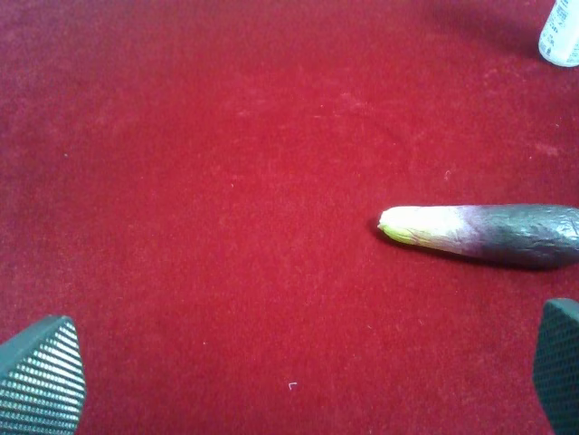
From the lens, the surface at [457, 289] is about 404 mm away.
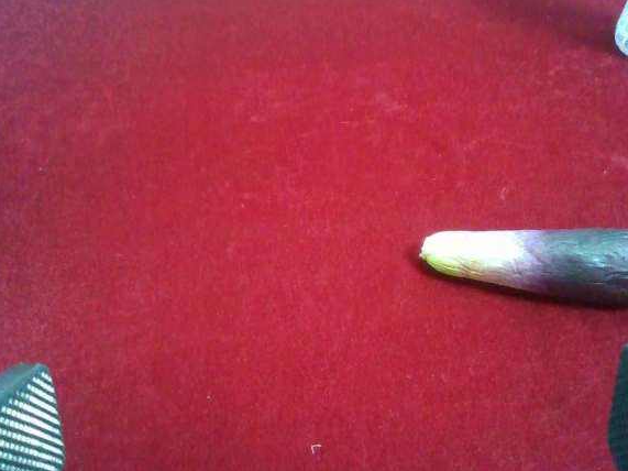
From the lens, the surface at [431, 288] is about 419 mm away.
